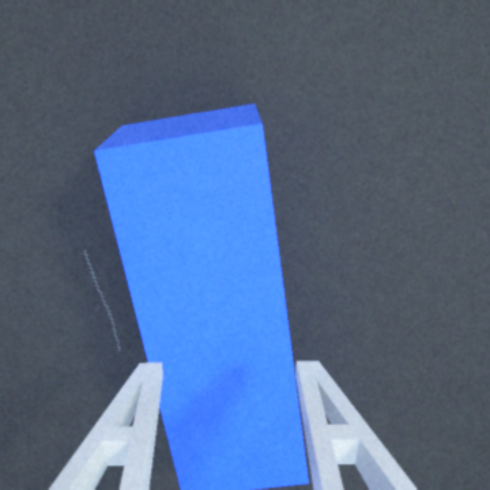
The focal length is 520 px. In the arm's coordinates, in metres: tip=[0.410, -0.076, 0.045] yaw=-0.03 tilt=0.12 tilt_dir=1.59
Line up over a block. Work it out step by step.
Block: pixel (208, 293)
Where the gripper would land: (228, 322)
Offset right in the picture: about -0.004 m
Offset up in the picture: about 0.009 m
Picture right, in the arm's axes = (cos(yaw), sin(yaw)) = (cos(-0.03), sin(-0.03)) = (1.000, -0.030)
Picture up, in the arm's axes = (-sin(yaw), cos(yaw)) = (0.030, 1.000)
Move = offset right * picture right + offset up * picture up = -0.004 * (1.000, -0.030) + 0.009 * (0.030, 1.000) = (-0.004, 0.009) m
Target = tip + move = (0.410, -0.076) + (-0.004, 0.009) = (0.406, -0.067) m
Length of the move = sqrt((-0.004)^2 + 0.009^2) = 0.010 m
Lined up before the move (within 0.02 m)? 0.010 < 0.02, so yes
